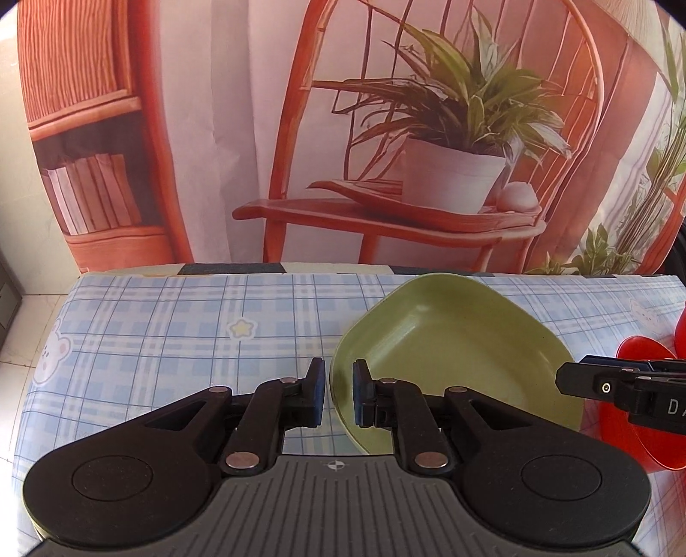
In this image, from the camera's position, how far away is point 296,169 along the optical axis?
0.328 metres

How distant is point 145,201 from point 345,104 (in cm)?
24.4

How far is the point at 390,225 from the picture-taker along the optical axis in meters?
0.389

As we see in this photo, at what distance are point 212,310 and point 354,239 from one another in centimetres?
23.9

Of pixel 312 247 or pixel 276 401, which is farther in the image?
pixel 312 247

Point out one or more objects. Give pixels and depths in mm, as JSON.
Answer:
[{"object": "green squarish plate", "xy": [455, 342], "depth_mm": 191}, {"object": "blue checked tablecloth", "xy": [172, 334], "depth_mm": 189}, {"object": "red chair", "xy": [386, 220], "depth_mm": 385}]

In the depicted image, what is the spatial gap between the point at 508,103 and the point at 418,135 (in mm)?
117

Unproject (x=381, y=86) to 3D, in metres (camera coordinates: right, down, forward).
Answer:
(0.044, -0.196, 0.263)

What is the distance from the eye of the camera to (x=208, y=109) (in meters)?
0.256

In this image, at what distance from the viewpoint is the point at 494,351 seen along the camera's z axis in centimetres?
18.5

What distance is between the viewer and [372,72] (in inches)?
9.85

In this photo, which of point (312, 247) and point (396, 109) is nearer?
point (396, 109)

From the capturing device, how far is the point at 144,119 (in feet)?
0.800

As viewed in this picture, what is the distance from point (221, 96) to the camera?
0.821 ft

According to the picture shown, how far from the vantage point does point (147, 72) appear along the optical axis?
0.208 meters

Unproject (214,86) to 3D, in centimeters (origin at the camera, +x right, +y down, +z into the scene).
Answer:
(-11.4, -19.0, 24.1)

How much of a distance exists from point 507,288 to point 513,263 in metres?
0.259

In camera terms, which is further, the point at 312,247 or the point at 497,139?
the point at 312,247
